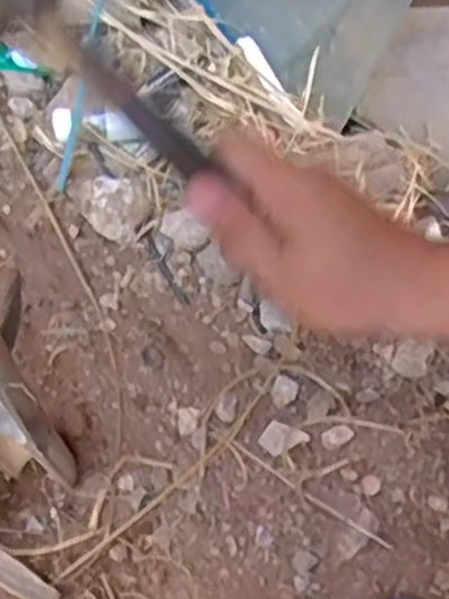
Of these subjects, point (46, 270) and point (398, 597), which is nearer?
point (398, 597)

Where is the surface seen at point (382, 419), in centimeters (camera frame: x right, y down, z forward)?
(13.6, 10.4, 69.1)

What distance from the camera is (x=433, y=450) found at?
685 mm

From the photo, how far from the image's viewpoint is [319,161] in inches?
30.21

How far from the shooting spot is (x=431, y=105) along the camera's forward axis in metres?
0.77

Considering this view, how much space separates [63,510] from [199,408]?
14.1cm

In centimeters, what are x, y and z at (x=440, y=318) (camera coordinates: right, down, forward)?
(9.6, 0.8, 36.0)

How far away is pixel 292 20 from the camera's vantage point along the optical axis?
787mm

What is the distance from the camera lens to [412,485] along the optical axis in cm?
66.8

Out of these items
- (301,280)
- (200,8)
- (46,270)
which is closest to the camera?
(301,280)

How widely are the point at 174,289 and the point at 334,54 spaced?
277mm

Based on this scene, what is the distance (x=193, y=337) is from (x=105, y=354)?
8.1 centimetres

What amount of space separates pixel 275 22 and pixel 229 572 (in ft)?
1.71

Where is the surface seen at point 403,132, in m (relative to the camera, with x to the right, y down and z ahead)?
(0.172, -0.161, 0.781)

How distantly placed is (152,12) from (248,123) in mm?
160

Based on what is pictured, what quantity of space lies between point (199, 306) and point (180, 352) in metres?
0.05

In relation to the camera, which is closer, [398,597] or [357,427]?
[398,597]

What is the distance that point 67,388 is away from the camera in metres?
0.69

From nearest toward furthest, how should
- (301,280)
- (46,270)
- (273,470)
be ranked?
(301,280)
(273,470)
(46,270)

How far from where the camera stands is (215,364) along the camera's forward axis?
0.71m

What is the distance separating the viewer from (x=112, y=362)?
70.4 cm

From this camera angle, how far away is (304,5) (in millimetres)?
768

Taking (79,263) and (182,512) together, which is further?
(79,263)
